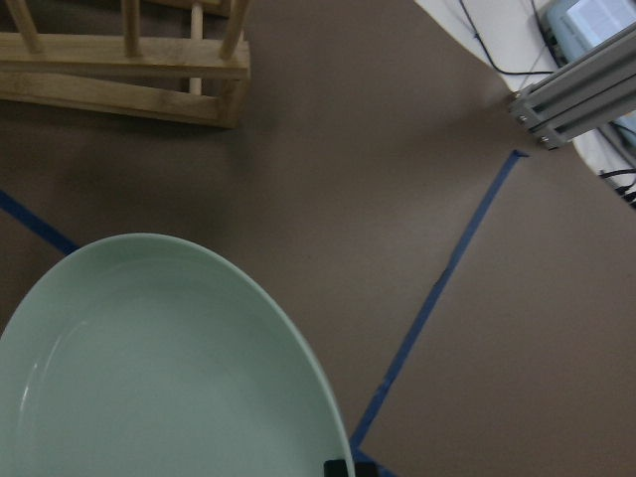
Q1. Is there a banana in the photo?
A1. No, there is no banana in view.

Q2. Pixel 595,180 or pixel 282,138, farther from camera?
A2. pixel 595,180

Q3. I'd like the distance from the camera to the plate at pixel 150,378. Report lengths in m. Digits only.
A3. 0.202

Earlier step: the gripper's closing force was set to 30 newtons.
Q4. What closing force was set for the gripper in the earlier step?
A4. The closing force was set to 30 newtons.

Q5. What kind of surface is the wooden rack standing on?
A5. It is standing on a flat, plain brown surface.

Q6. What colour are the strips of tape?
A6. The strips of tape are blue.

